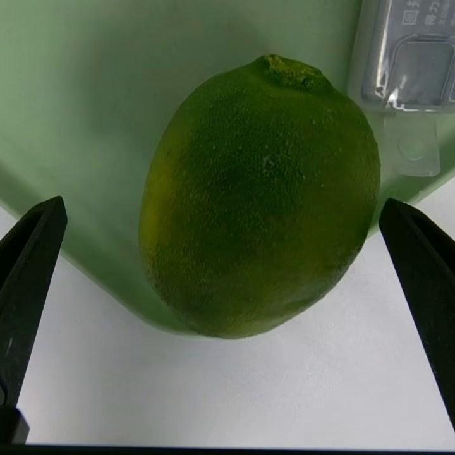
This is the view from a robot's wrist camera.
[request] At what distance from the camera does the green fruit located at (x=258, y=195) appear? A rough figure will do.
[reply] 9 cm, roughly.
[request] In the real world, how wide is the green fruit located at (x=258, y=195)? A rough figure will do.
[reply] Maybe 7 cm.
